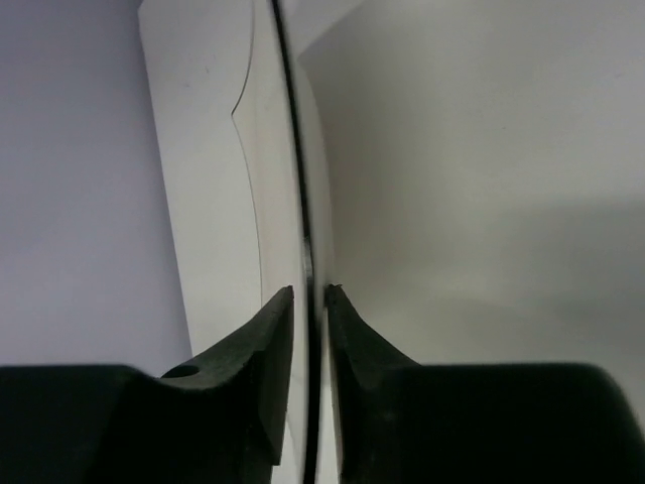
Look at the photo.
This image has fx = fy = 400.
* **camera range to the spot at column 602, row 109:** 4.9 inches
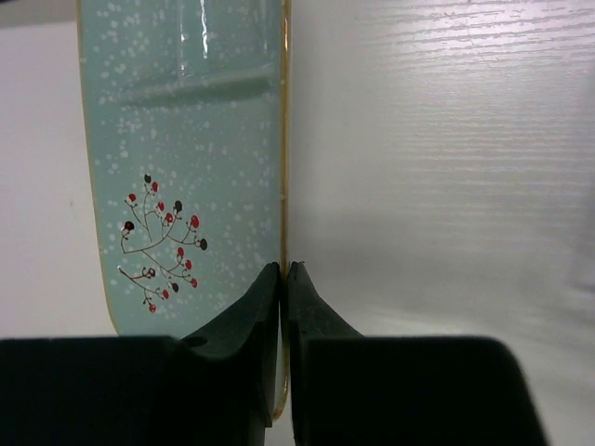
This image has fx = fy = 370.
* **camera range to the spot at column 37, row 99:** 8.1 inches
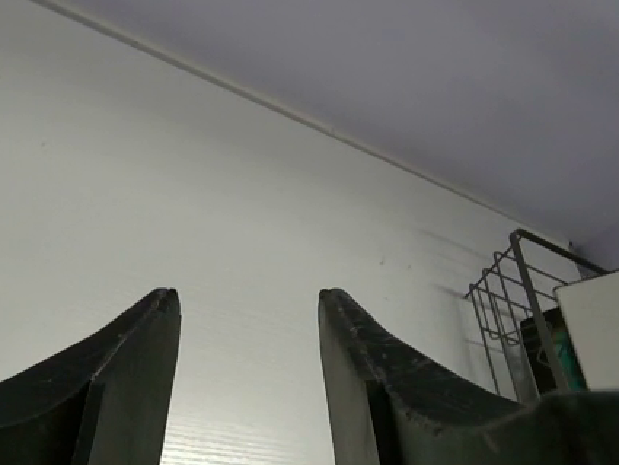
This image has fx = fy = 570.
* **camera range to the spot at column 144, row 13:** 25.2 inches
